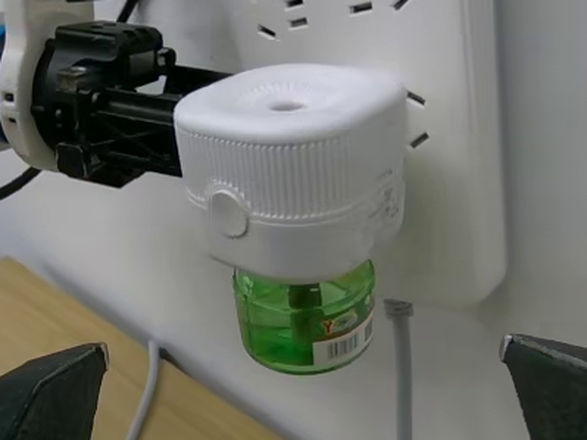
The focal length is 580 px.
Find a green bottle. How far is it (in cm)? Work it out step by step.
Pixel: (305, 314)
Endpoints: (238, 324), (373, 315)
Size in pixels = √((373 - 238)² + (324 - 315)²) = 135 px
Real size ≈ 4.3 cm
Distance = focal length · real size / size in pixels = 580 · 4.3 / 135 = 18.5 cm
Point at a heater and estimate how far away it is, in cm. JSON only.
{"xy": [290, 167], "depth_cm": 13.9}
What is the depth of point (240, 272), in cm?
17.3
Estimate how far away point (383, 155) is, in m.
0.15
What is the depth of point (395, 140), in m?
0.16
